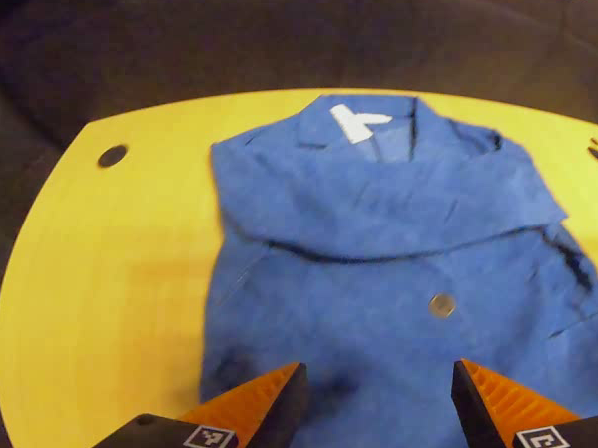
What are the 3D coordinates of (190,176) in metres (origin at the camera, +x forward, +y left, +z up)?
(0.408, 0.148, 0.074)

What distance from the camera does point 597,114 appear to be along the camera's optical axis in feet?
1.461

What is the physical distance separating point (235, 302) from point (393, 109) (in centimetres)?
38.3

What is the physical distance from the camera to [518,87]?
0.441 meters

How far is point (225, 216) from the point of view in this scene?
34.7cm

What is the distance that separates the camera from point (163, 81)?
49.1cm

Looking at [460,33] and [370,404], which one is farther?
[460,33]

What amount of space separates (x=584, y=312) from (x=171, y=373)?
15.71 inches

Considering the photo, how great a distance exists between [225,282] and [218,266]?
0.073ft

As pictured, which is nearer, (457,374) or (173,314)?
(457,374)

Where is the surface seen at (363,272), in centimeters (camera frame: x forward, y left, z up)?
(27.9, -5.8, -5.0)

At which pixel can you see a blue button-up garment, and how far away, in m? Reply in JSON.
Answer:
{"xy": [380, 290], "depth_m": 0.264}

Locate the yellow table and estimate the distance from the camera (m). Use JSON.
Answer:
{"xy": [112, 290], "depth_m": 0.301}

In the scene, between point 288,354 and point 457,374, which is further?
point 288,354

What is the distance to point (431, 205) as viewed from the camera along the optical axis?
1.023 ft

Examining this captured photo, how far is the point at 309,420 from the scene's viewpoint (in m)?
0.195

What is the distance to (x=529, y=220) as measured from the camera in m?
0.289

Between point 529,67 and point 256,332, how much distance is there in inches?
24.23

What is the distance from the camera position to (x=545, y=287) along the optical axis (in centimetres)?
22.9
